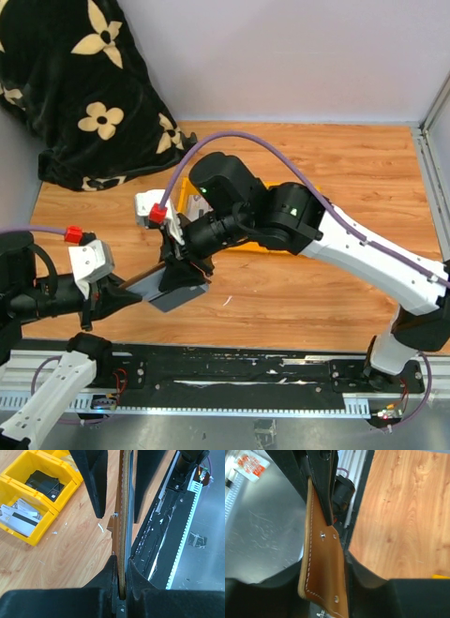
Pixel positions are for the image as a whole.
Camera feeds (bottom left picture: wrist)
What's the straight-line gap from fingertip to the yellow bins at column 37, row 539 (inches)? 14.8 in
